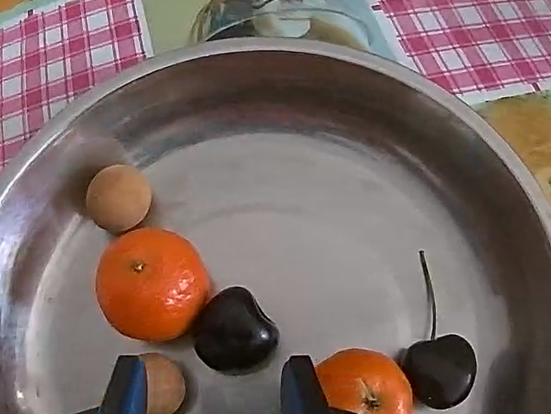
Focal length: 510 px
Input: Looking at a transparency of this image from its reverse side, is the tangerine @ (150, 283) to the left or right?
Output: right
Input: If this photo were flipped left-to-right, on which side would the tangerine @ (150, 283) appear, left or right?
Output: right
